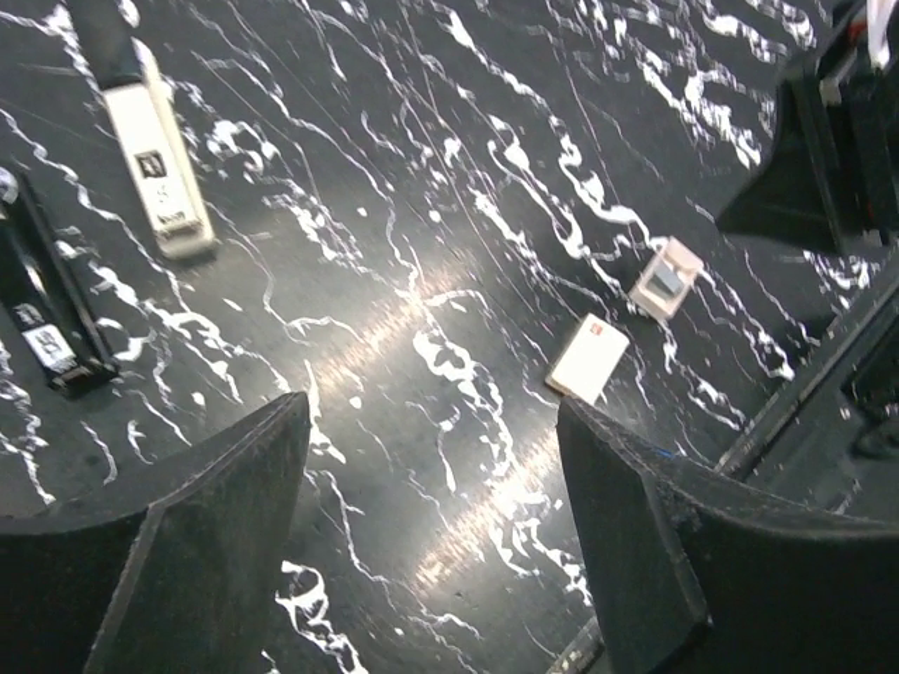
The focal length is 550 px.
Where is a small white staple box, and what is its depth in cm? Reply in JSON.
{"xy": [582, 371], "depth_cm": 35.1}
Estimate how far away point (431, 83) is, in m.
0.398
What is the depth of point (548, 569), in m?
0.335
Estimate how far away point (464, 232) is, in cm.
37.6
